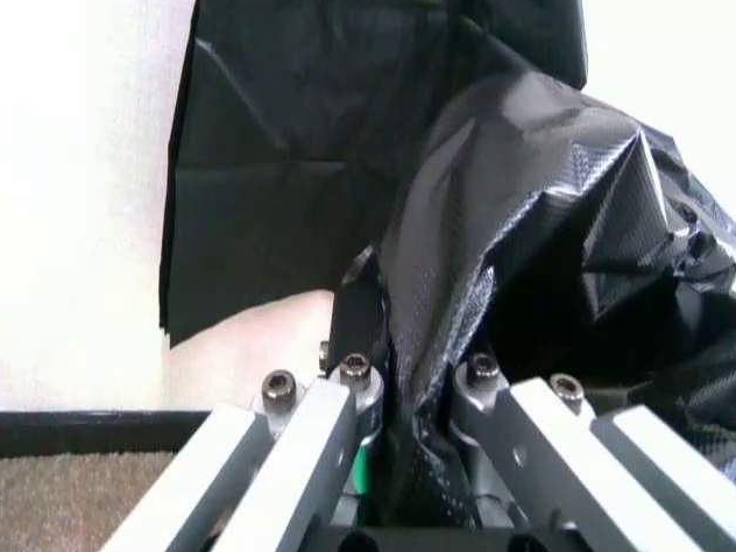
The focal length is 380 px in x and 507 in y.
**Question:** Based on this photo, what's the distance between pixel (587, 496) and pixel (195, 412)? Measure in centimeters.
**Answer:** 46.8 cm

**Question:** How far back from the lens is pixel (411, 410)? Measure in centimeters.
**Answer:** Maybe 9.3 cm.

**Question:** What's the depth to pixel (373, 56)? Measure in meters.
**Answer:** About 0.287 m from the camera.

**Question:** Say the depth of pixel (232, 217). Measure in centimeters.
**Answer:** It's about 28.0 cm away.

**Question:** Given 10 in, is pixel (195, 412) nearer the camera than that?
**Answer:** nope

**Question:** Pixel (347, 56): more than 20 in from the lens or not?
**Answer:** nope

